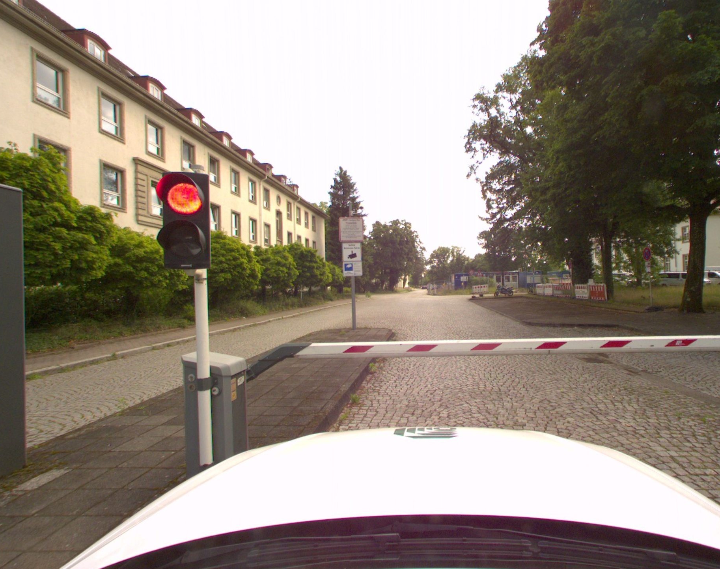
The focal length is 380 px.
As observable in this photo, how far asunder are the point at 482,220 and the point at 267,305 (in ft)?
92.4

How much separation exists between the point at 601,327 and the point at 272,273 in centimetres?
1953

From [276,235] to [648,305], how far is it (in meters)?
33.1

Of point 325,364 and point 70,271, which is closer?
point 325,364

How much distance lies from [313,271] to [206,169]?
2873 cm

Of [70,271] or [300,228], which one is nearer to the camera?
[70,271]

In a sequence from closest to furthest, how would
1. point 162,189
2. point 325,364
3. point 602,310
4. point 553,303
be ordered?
point 162,189, point 325,364, point 602,310, point 553,303

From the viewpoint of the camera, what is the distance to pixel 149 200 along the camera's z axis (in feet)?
76.4

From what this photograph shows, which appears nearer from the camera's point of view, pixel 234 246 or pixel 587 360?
pixel 587 360

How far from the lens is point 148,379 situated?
7672 millimetres

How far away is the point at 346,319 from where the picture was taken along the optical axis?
1801 cm

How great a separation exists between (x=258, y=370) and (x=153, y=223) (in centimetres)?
2315

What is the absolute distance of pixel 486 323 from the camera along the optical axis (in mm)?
15196

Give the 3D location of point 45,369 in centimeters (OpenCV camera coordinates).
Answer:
(-685, 187, 978)

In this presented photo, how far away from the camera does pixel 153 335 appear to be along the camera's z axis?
50.1 ft

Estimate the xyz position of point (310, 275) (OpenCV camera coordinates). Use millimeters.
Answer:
(-3663, -714, 31377)

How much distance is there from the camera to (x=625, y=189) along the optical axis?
12172 mm

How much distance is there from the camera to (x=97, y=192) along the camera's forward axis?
20212 millimetres

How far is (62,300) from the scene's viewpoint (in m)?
16.7

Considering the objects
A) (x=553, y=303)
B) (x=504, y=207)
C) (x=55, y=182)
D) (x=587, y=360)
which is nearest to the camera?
(x=587, y=360)

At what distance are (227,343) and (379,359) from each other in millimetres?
6334

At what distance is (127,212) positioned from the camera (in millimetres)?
21949

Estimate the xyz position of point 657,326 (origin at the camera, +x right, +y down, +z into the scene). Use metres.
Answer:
(9.10, 1.28, 10.38)
